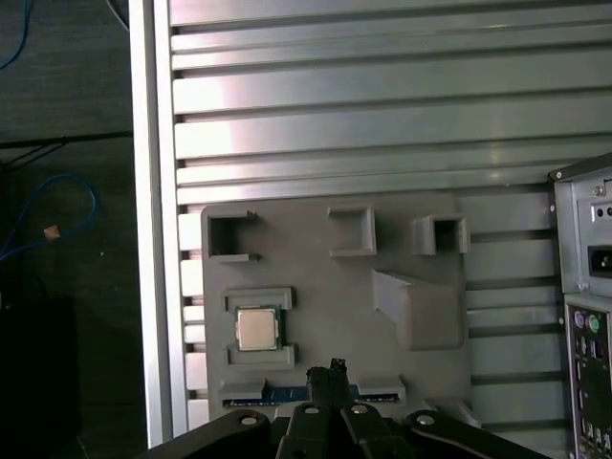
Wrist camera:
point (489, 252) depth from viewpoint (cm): 32
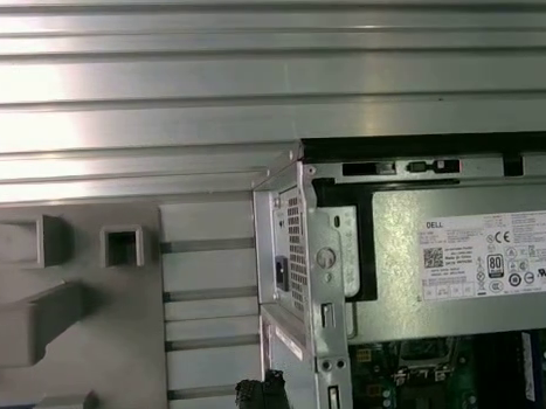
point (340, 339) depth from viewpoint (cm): 22
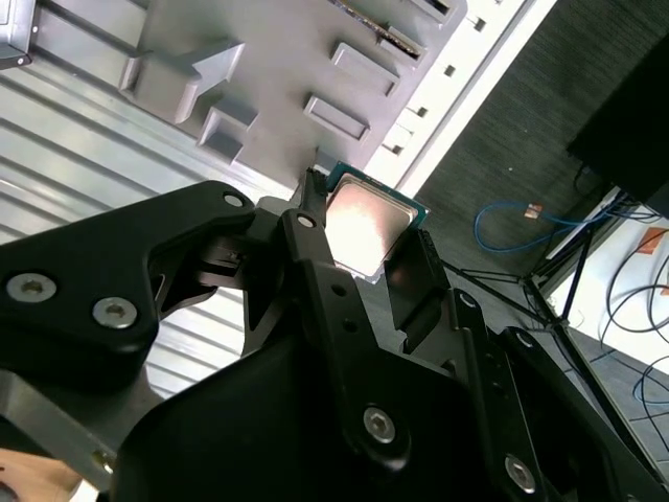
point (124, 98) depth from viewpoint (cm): 37
